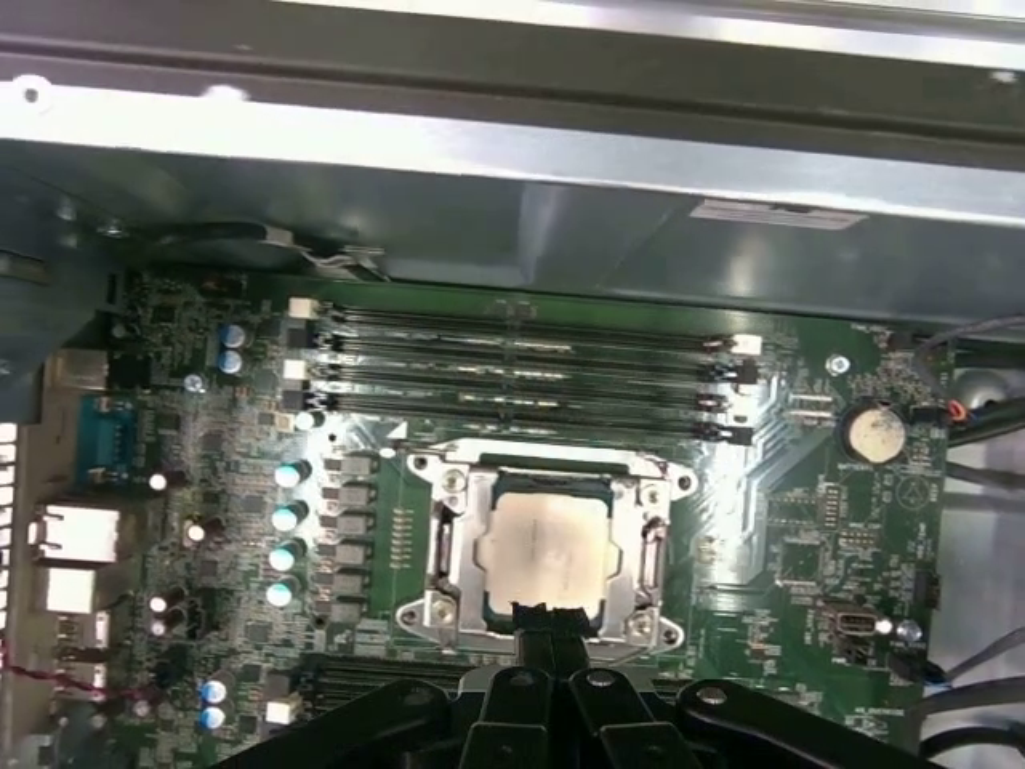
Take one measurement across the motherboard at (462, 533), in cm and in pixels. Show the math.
True span ≈ 30.6 cm
Opposite edges: (46, 511), (933, 558)
Span in the image = √((933 − 46)² + (558 − 511)²) = 888 px
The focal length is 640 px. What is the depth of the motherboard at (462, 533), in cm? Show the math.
Depth = focal length × true span / span in the image = 640 × 30.6 / 888 = 22.1 cm
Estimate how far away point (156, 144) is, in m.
0.077
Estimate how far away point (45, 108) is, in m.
0.077
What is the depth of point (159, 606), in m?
0.216
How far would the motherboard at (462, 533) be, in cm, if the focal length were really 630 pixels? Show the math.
Depth = focal length × true span / span in the image = 630 × 30.6 / 888 = 21.7 cm
